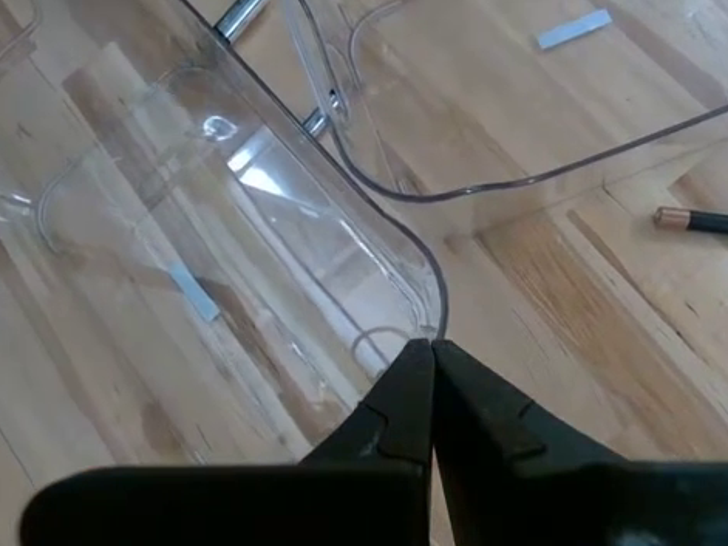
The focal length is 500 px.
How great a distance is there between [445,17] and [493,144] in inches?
3.27

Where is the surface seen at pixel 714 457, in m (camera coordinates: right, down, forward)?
(0.164, 0.086, 0.224)

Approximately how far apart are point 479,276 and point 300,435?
12.5cm

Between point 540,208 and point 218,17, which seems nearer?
point 540,208

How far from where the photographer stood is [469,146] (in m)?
0.27

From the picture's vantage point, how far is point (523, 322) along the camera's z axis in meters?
0.25

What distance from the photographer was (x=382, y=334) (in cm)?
26.4

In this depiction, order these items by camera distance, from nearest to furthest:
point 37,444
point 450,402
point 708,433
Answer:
point 450,402 < point 708,433 < point 37,444

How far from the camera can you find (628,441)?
0.23 m

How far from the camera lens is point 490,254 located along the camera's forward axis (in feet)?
0.85

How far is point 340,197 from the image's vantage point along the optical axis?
28.1cm

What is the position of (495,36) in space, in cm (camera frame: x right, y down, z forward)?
(7.4, -13.4, 28.0)

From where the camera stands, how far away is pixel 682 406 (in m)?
0.23

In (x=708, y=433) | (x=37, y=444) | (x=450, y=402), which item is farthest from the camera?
(x=37, y=444)

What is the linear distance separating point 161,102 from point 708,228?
314 mm

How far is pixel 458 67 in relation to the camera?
281 mm

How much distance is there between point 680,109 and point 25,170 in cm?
38.6

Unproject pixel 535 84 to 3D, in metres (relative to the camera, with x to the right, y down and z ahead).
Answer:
(0.094, -0.103, 0.271)

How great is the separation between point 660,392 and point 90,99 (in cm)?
36.9

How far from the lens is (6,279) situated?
0.31m

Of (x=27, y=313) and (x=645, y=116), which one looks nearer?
(x=645, y=116)
